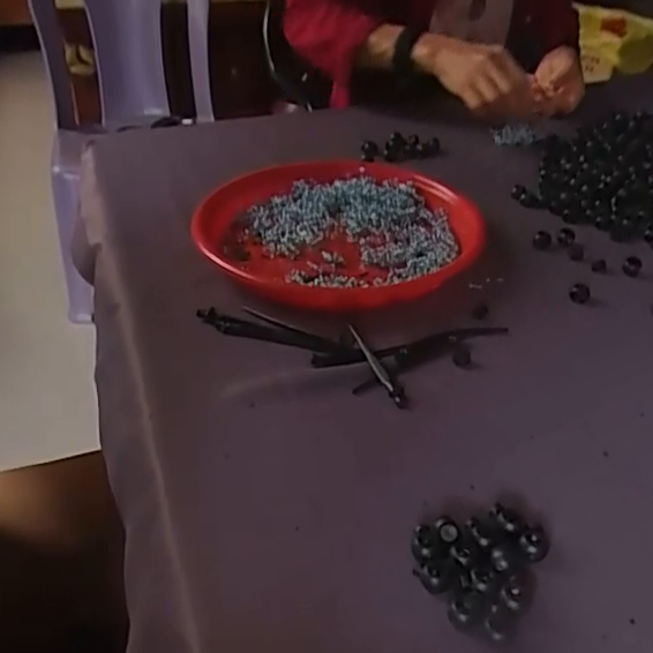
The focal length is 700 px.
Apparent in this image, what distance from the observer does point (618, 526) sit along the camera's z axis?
0.388 metres

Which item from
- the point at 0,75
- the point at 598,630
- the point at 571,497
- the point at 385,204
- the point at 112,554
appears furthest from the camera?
the point at 0,75

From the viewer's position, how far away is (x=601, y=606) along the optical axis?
344 millimetres

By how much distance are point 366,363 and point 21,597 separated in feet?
1.736

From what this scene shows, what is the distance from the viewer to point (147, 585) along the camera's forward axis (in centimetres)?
37.6

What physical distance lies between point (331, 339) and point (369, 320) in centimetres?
4.8

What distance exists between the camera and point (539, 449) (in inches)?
17.24

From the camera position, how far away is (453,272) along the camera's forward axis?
1.897 ft

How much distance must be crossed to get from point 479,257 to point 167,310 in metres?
0.260

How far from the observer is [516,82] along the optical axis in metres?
0.852

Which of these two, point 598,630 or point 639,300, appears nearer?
point 598,630

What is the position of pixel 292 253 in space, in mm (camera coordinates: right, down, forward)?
(-30, -66, 626)

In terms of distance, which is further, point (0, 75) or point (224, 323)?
point (0, 75)

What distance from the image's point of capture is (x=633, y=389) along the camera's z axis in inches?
19.12

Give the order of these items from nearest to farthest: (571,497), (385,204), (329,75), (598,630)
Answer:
(598,630)
(571,497)
(385,204)
(329,75)

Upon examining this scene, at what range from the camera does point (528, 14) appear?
113.1 cm

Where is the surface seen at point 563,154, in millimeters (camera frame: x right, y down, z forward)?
(276, -201, 814)

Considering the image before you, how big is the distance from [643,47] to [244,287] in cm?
168.3

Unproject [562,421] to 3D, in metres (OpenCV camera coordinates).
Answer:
(0.155, 0.062, 0.458)

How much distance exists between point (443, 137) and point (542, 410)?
1.651 ft

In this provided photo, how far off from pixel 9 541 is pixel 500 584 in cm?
59.0

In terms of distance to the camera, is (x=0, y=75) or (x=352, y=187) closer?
(x=352, y=187)

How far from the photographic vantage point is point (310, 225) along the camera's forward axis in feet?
2.173
